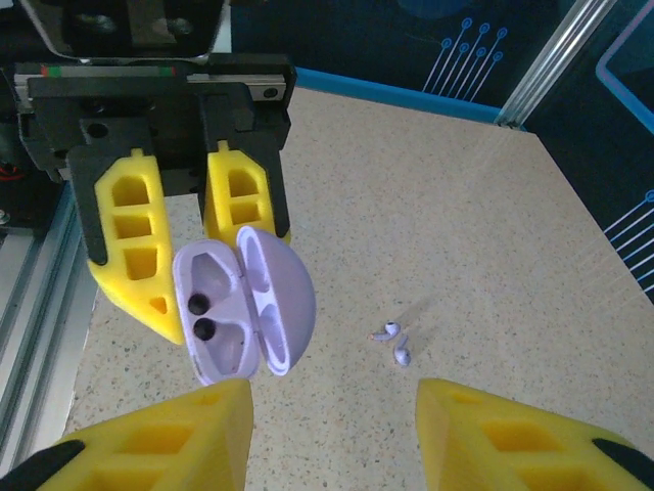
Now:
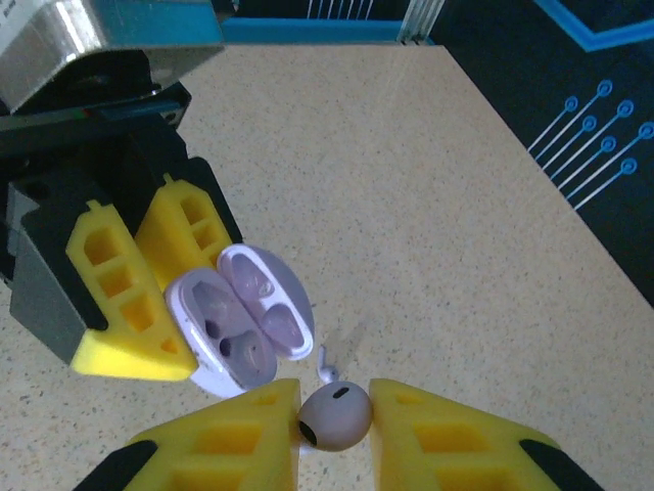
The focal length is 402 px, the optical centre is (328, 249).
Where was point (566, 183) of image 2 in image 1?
[638, 266]
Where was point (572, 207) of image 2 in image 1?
[642, 288]
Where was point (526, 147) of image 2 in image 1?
[602, 229]
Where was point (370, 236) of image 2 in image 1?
[453, 263]
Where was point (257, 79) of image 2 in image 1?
[377, 126]
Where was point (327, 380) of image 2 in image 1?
[405, 359]
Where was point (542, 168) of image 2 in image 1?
[615, 249]
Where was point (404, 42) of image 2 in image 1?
[500, 125]
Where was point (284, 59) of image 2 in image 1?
[400, 117]
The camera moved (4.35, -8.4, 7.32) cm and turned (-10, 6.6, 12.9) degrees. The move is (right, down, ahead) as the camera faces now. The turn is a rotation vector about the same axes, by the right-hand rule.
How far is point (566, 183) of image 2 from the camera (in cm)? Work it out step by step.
In image 1: (638, 266)
Lens distortion: small
Corrected for the turn = (638, 266) rotated by (10, -6.6, -12.9) degrees = (565, 136)
Disparity in y = 136 - 183 = -47 px
Pixels from centre = 136 - 249 = -113 px
Depth = (focal length * move down - pixels from centre * move ahead) / disparity = (402 * (-8.4) - (-113) * 7.32) / (-47) = (-3376.8 - (-827.16)) / (-47) = -2549.64 / (-47) = 54.2 cm
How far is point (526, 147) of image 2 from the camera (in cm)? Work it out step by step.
In image 1: (602, 229)
Lens distortion: small
Corrected for the turn = (602, 229) rotated by (10, -6.6, -12.9) degrees = (529, 107)
Disparity in y = 107 - 147 = -40 px
Pixels from centre = 107 - 249 = -142 px
Depth = (focal length * move down - pixels from centre * move ahead) / disparity = (402 * (-8.4) - (-142) * 7.32) / (-40) = (-3376.8 - (-1039.44)) / (-40) = -2337.36 / (-40) = 58.4 cm
